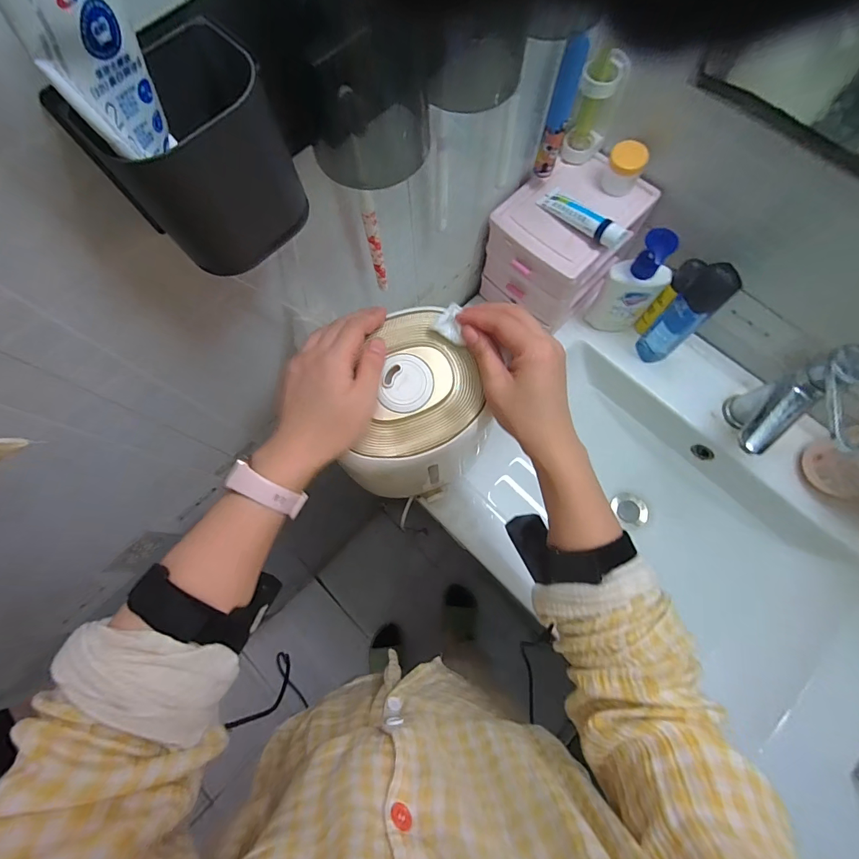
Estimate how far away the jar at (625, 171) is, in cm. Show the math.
Opposite edges: (638, 141), (608, 194)
Actual size ≈ 7.2 cm
Size in the image = √((638 − 608)² + (194 − 141)²) = 61 px
Focal length ≈ 410 px
Depth = focal length × actual size / size in the image = 410 × 7.2 / 61 = 48.4 cm
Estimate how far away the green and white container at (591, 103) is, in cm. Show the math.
Opposite edges: (614, 47), (571, 164)
Actual size ≈ 14.0 cm
Size in the image = √((614 − 571)² + (164 − 47)²) = 125 px
Depth = focal length × actual size / size in the image = 410 × 14.0 / 125 = 45.9 cm
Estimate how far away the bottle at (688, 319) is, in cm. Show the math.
Opposite edges: (732, 265), (639, 358)
Actual size ≈ 16.9 cm
Size in the image = √((732 − 639)² + (358 − 265)²) = 132 px
Depth = focal length × actual size / size in the image = 410 × 16.9 / 132 = 52.5 cm
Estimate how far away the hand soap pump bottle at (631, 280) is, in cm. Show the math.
Opposite edges: (677, 234), (593, 328)
Actual size ≈ 16.6 cm
Size in the image = √((677 − 593)² + (328 − 234)²) = 126 px
Depth = focal length × actual size / size in the image = 410 × 16.6 / 126 = 54.0 cm
